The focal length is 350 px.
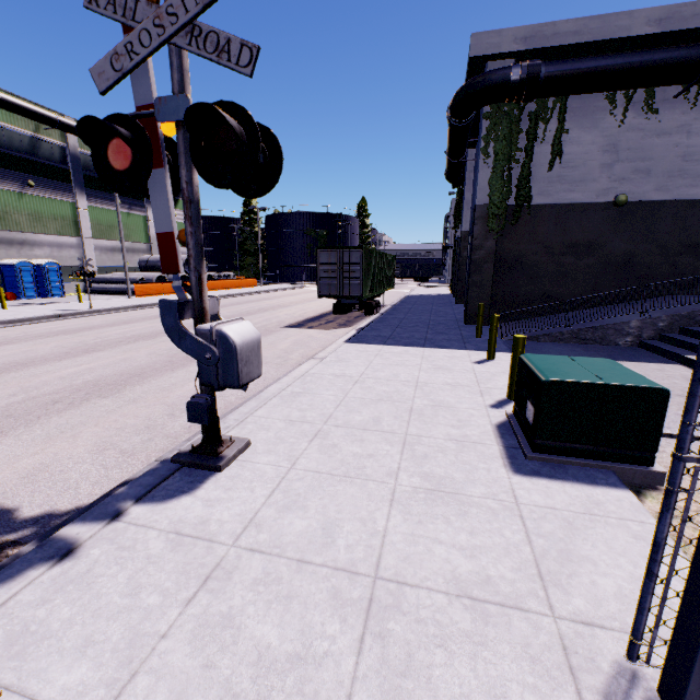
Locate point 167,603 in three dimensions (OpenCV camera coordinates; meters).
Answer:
(-1.30, 1.80, 2.49)

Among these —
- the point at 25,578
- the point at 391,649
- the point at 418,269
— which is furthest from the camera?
the point at 418,269

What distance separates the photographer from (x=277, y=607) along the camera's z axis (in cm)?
247

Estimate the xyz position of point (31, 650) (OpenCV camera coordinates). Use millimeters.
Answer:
(-1986, 1870, 2180)

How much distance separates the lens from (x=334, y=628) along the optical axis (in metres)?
2.33

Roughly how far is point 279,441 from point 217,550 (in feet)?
6.35

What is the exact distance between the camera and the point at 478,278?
14789mm

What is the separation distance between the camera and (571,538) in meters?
3.13

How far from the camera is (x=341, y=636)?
2.28 m

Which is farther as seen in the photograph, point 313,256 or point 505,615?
point 313,256

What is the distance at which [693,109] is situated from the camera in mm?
12336

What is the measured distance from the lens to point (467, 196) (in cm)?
2312

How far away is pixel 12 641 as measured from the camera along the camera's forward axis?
223 cm

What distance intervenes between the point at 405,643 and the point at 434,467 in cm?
215

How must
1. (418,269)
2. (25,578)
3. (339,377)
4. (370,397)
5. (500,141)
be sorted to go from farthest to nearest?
(418,269)
(500,141)
(339,377)
(370,397)
(25,578)

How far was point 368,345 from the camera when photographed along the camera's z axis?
11.0m

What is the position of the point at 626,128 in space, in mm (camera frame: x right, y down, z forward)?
(10184, -8167, 12906)

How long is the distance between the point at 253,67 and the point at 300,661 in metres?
4.67

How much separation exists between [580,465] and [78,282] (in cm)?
4005

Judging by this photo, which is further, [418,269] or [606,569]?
[418,269]

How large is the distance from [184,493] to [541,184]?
52.8ft

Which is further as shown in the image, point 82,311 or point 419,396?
point 82,311

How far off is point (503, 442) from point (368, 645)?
338cm
